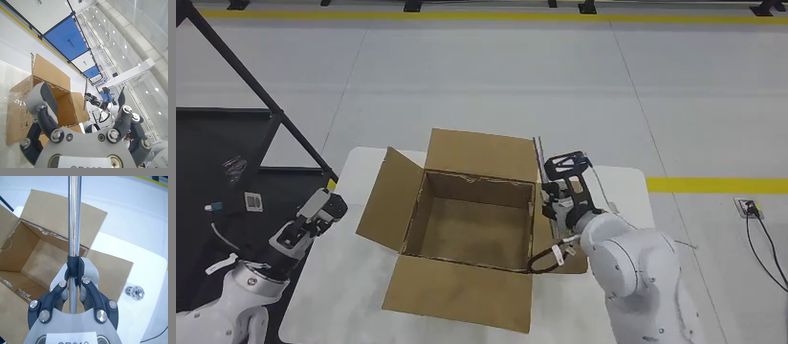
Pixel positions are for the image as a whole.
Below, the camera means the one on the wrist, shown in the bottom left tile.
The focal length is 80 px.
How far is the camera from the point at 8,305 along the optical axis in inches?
7.47

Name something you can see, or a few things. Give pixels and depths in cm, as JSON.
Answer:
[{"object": "smooth metal rod", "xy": [74, 223], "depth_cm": 10.1}]

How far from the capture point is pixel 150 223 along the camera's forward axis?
1.15 m

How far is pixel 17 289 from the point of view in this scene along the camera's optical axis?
221 millimetres

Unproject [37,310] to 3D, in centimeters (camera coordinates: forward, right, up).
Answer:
(6.2, -4.1, -4.5)

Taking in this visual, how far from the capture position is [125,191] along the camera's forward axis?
1.27m

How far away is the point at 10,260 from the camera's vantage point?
30.1 centimetres

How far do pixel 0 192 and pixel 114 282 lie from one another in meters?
2.71

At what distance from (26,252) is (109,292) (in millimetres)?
417

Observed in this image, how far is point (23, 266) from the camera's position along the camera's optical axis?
38.1 centimetres

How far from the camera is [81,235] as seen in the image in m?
0.24

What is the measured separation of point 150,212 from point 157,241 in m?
0.49

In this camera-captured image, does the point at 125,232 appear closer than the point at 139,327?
No

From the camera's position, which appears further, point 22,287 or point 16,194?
point 16,194

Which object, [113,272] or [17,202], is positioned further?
[17,202]

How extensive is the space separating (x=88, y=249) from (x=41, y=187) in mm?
1924

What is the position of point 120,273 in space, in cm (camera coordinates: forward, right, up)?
(20.7, 9.4, -3.7)

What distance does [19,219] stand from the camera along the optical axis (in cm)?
27.9
